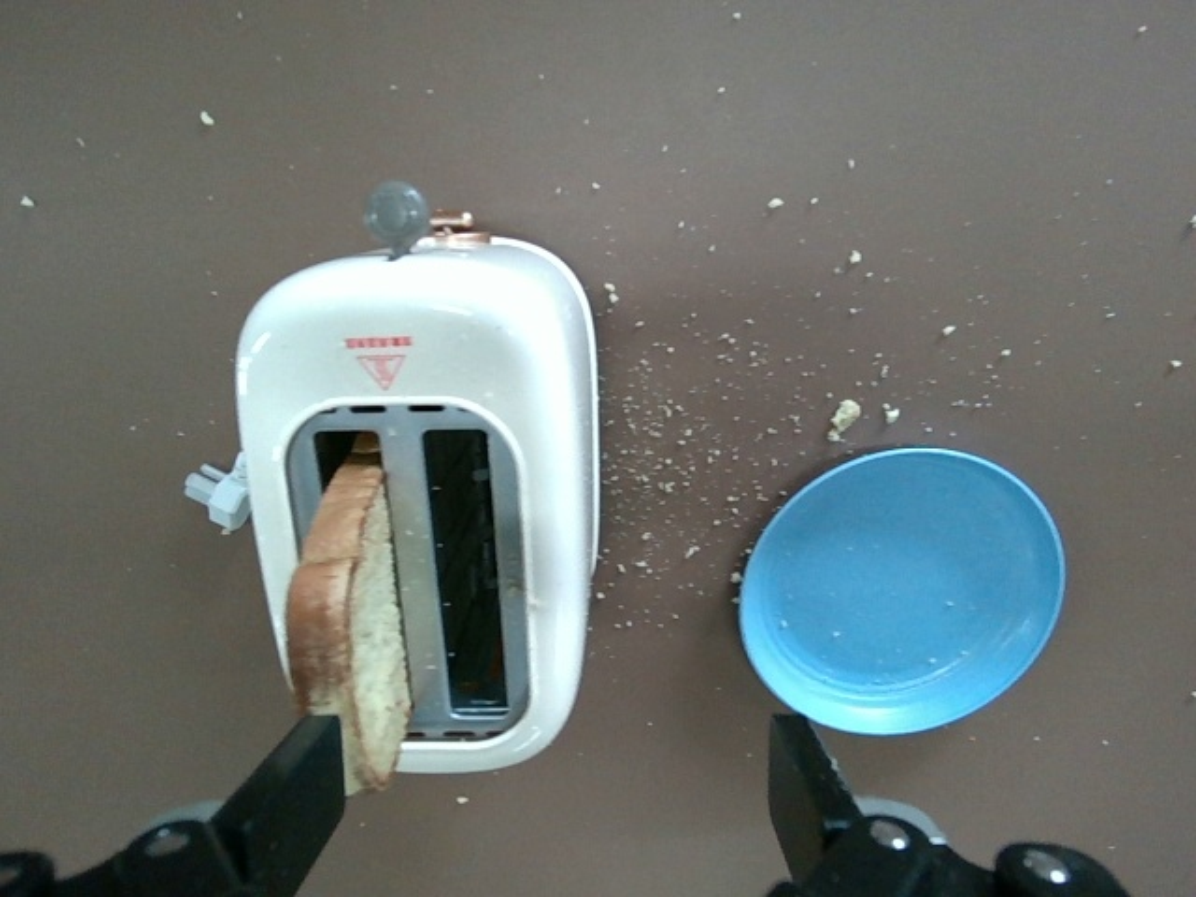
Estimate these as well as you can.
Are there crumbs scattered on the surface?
Yes, lots of them.
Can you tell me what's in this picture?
A slice of bread sits tilted in one slot of a white toaster beside a blue plate on a brown, crumb-covered surface, with black gripper parts at the bottom edge.
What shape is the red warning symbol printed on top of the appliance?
It is a triangle pointing downward.
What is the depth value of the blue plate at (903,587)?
461 mm
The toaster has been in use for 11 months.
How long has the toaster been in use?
11 months
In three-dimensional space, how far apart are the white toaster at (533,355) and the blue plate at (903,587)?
318 mm
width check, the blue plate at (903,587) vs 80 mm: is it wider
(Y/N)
Y
